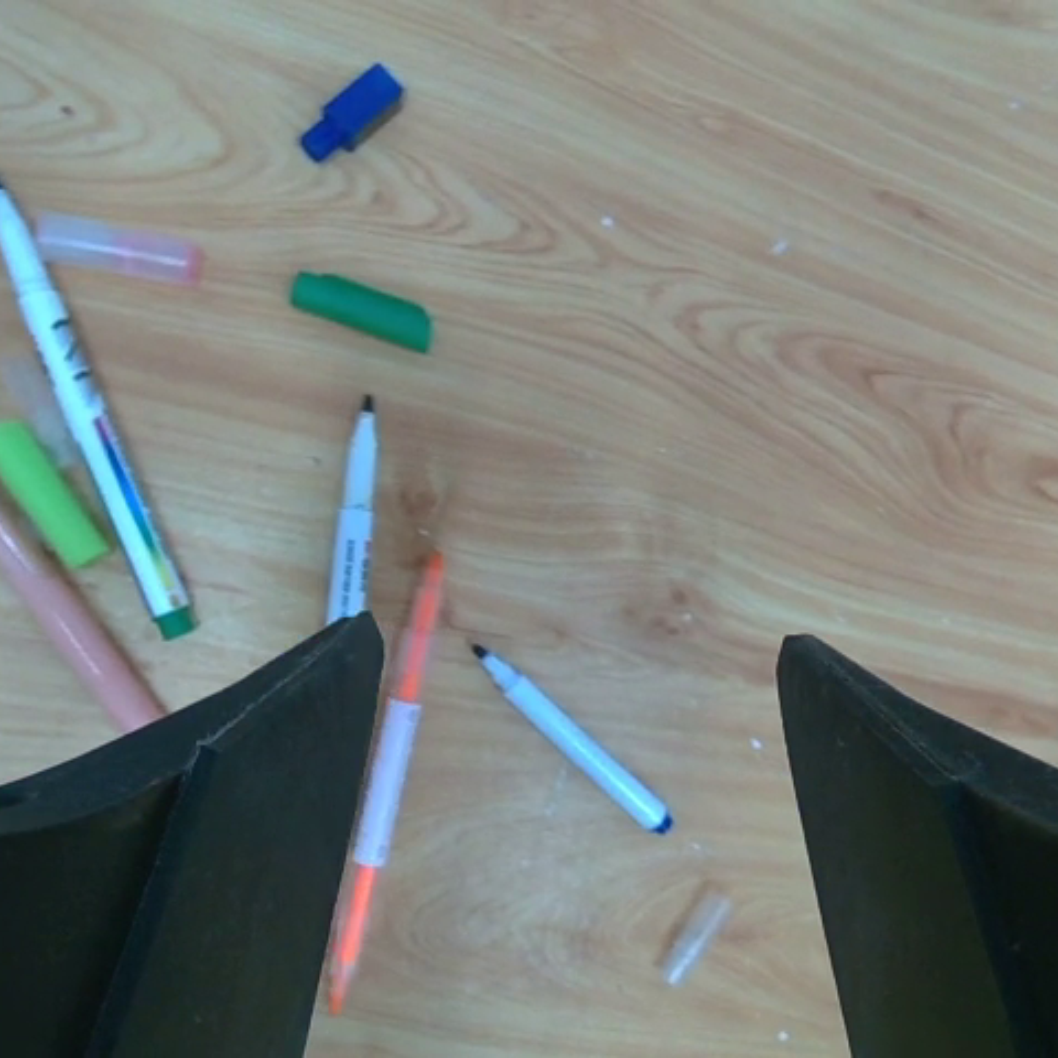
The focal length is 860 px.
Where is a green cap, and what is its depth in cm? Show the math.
Location: (338, 298)
Endpoints: (294, 284), (431, 332)
Size in pixels = √((431 − 294)² + (332 − 284)²) = 145 px
True size ≈ 4.1 cm
Distance from the camera = focal length × true size / size in pixels = 860 × 4.1 / 145 = 24.3 cm
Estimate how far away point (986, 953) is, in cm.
7.0
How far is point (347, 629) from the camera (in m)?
0.137
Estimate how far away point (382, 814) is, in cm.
25.1
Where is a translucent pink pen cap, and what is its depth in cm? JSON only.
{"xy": [69, 241], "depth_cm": 22.8}
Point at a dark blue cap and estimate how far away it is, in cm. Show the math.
Location: (362, 104)
Endpoints: (309, 155), (393, 77)
Size in pixels = √((393 − 309)² + (155 − 77)²) = 115 px
True size ≈ 3.4 cm
Distance from the camera = focal length × true size / size in pixels = 860 × 3.4 / 115 = 25.4 cm
